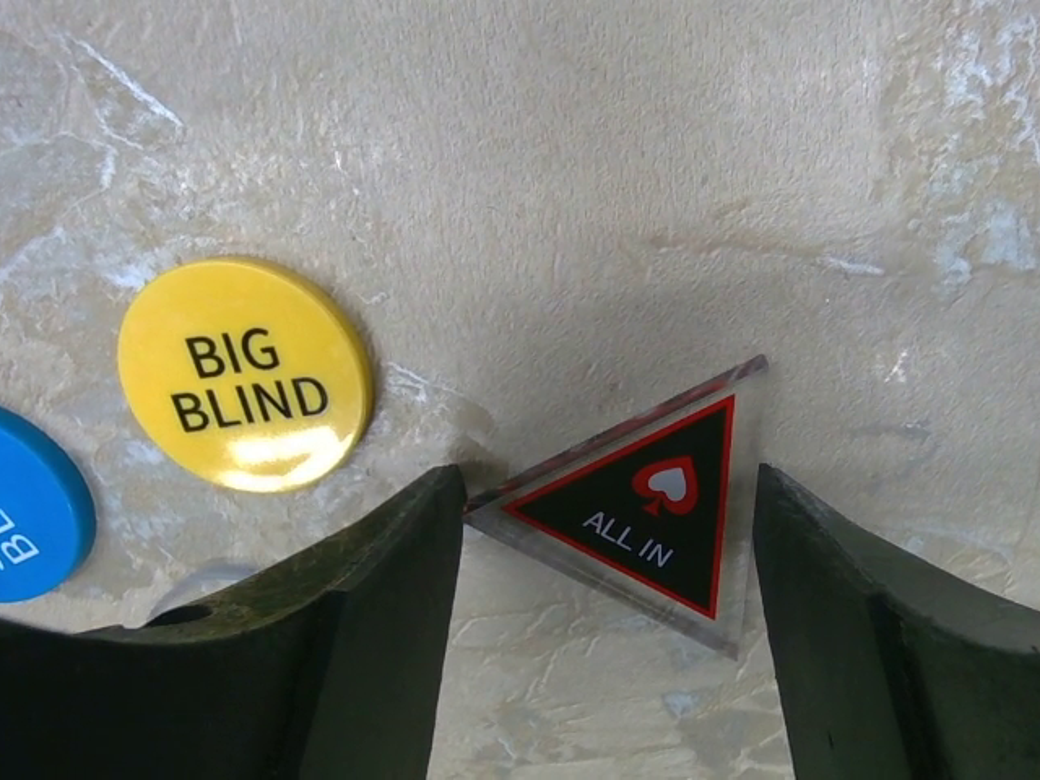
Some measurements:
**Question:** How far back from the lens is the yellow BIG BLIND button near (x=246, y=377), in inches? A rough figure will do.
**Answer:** about 6 in

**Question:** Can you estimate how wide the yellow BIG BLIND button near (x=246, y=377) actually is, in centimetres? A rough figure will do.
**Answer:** about 5 cm

